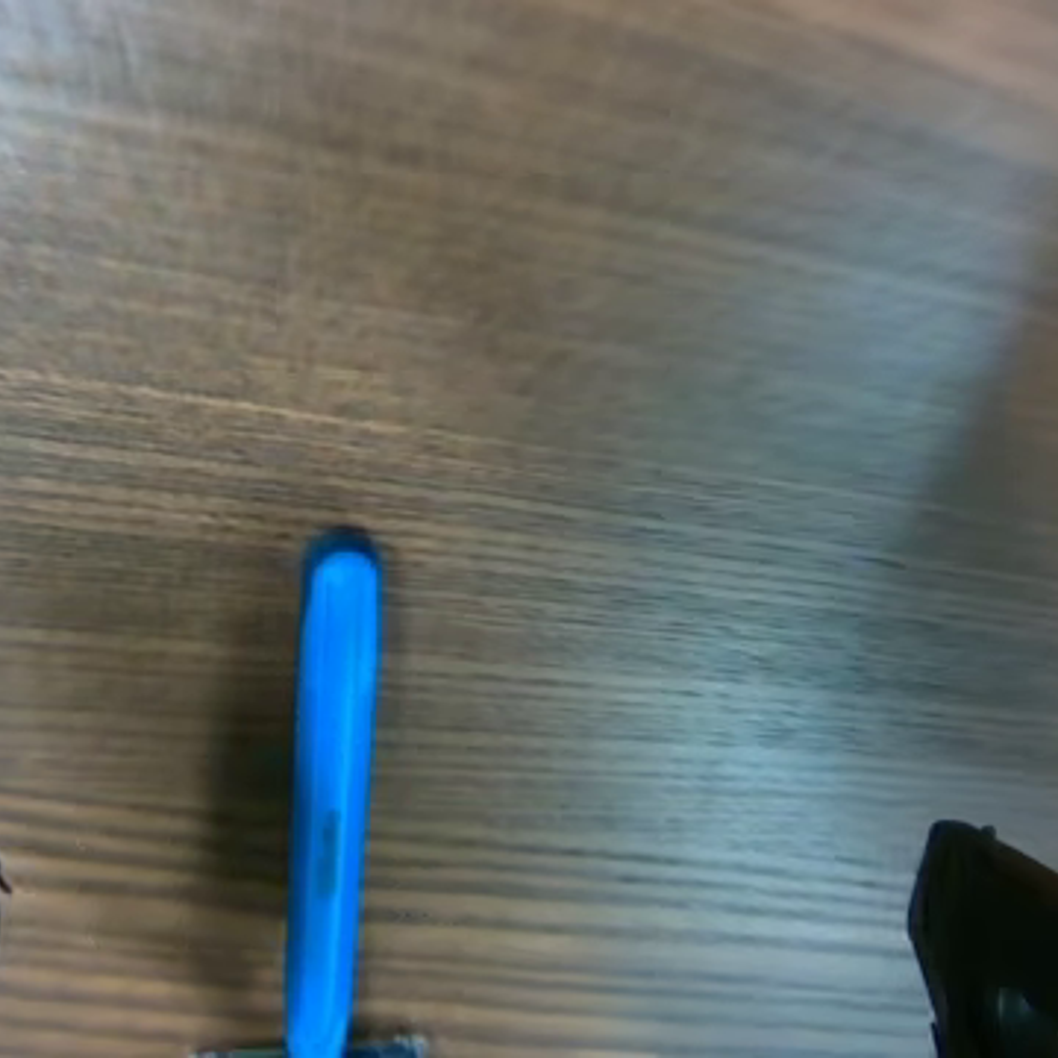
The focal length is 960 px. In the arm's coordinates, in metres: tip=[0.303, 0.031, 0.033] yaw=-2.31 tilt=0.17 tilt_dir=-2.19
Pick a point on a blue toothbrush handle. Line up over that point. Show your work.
Blue toothbrush handle: pixel (336, 680)
Where the gripper would land: (400, 629)
Offset right in the image: about -0.010 m
Offset up in the image: about -0.001 m
Image right, in the arm's axes = (cos(yaw), sin(yaw)) = (cos(-2.31), sin(-2.31)) = (-0.674, -0.739)
Image up, in the arm's axes = (-sin(yaw), cos(yaw)) = (0.739, -0.674)
Move = offset right * image right + offset up * image up = -0.010 * (-0.674, -0.739) + (-0.001) * (0.739, -0.674) = (0.006, 0.008) m
Target = tip + move = (0.303, 0.031) + (0.006, 0.008) = (0.309, 0.039) m
Length of the move = sqrt(0.006^2 + 0.008^2) = 0.010 m
Lined up to begin with (within 0.02 m)? 0.010 < 0.02, so yes
